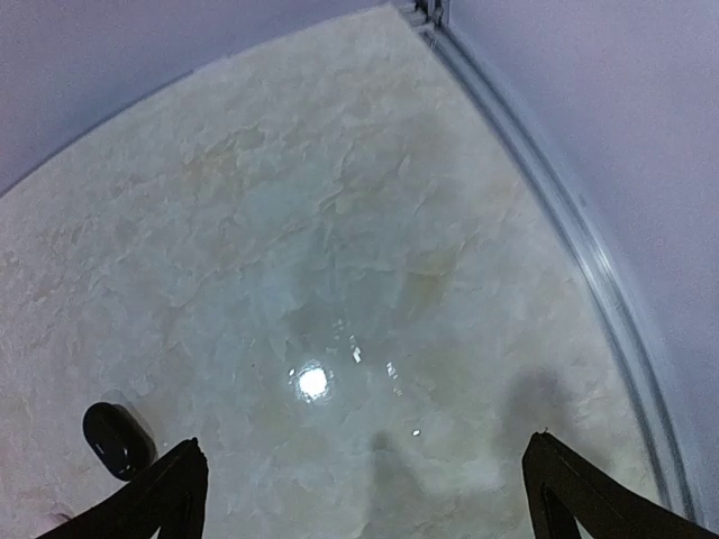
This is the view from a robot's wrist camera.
### 80 cm — is the surface at column 124, row 84 closer than that to the camera?
yep

### 50 cm — is the surface at column 282, row 429 closer than that to the camera?
yep

### 40 cm — is the surface at column 353, row 370 closer than that to the camera?
yep

### 10 cm — is the surface at column 676, row 243 closer than that to the camera?
nope

### 70 cm — is the surface at column 404, row 133 closer than that to the camera?
yep

